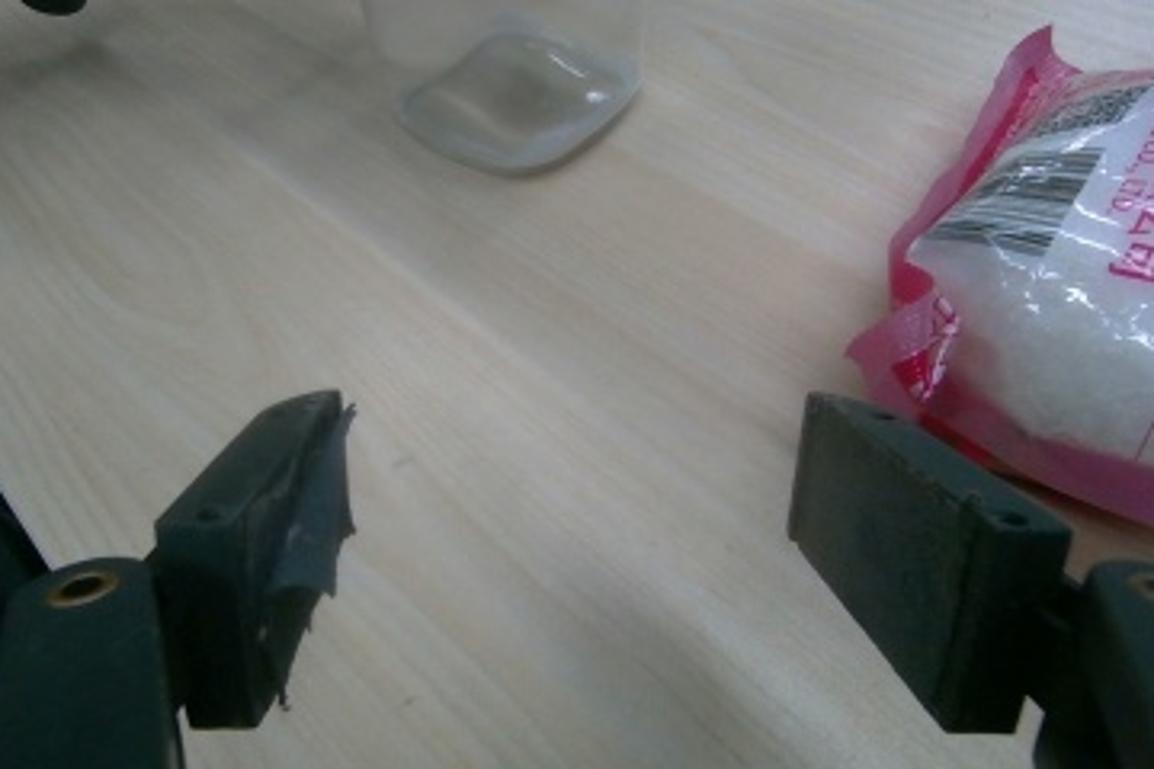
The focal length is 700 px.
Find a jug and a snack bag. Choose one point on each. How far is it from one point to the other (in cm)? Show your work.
Jug: pixel (514, 72), depth ≈ 24.8 cm
Snack bag: pixel (1024, 354), depth ≈ 12.5 cm
Difference across the image ≈ 14.0 cm
Depth difference = 24.8 − 12.5 = 12.3 cm
Total distance = √(difference across the image² + depth difference²) = √(14.0² + 12.3²) = 18.6 cm
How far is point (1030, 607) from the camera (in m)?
0.066
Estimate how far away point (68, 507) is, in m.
0.167
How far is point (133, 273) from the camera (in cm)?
20.9
